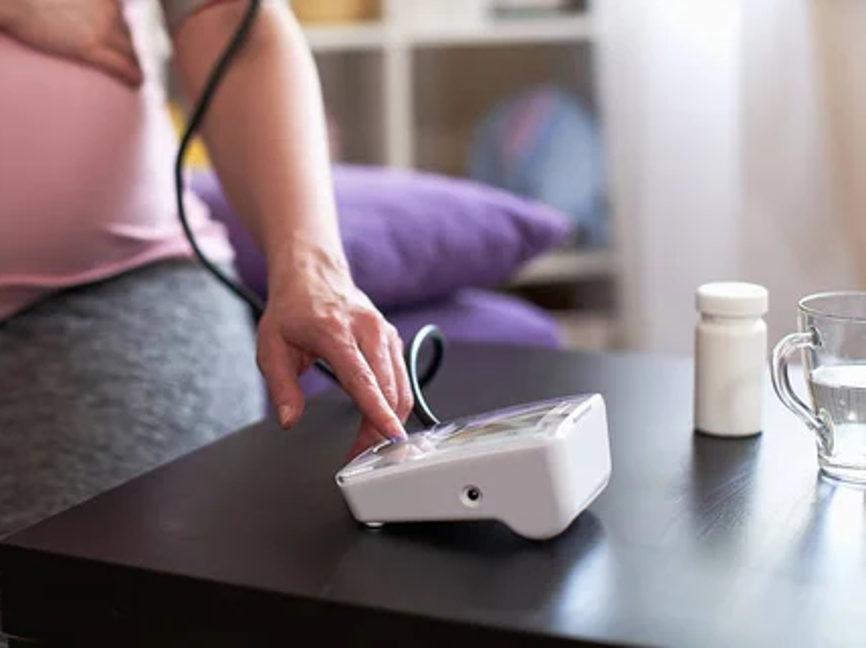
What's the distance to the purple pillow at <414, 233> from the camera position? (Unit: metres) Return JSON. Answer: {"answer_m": 2.21}
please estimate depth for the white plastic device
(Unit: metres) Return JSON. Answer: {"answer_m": 1.26}
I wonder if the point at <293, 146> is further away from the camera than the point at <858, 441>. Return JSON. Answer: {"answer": true}
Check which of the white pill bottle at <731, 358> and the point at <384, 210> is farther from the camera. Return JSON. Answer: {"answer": "point at <384, 210>"}
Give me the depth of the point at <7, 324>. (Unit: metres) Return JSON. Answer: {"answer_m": 1.71}
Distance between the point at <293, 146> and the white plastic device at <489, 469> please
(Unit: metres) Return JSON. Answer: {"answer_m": 0.42}
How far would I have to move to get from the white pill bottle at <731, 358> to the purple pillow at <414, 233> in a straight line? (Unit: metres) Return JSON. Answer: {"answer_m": 0.80}
